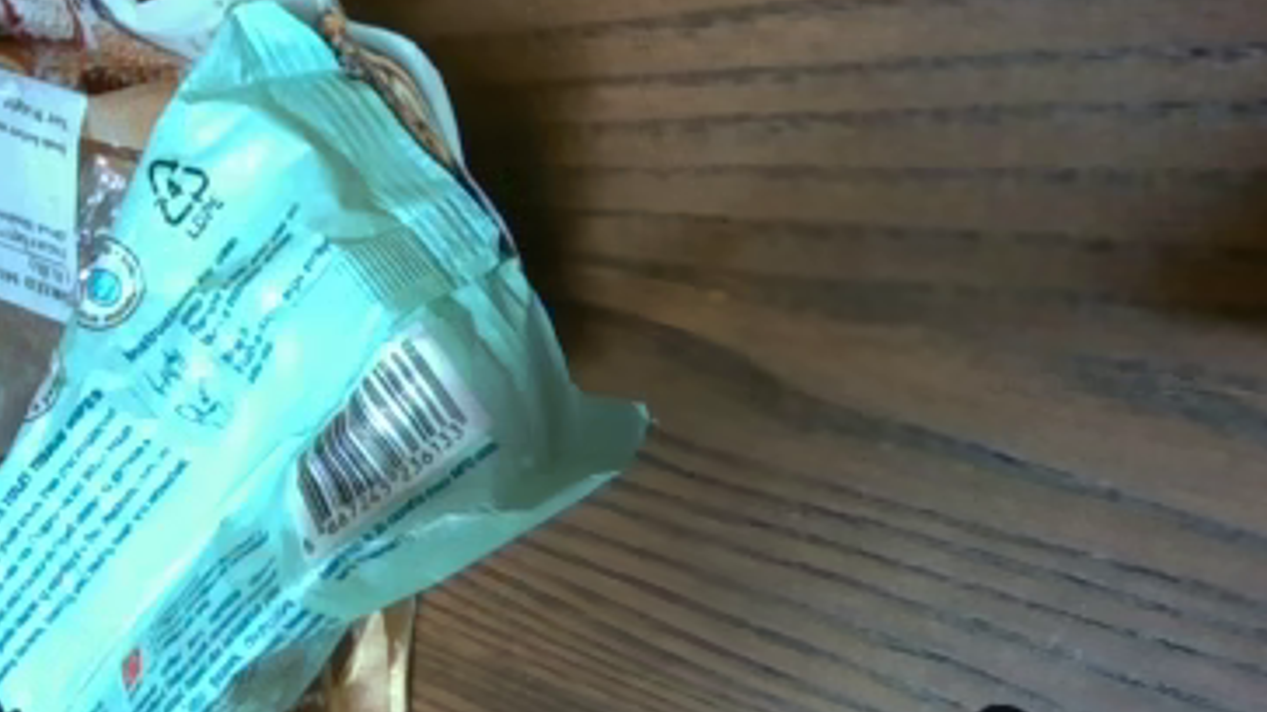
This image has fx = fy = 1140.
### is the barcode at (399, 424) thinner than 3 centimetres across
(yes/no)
yes

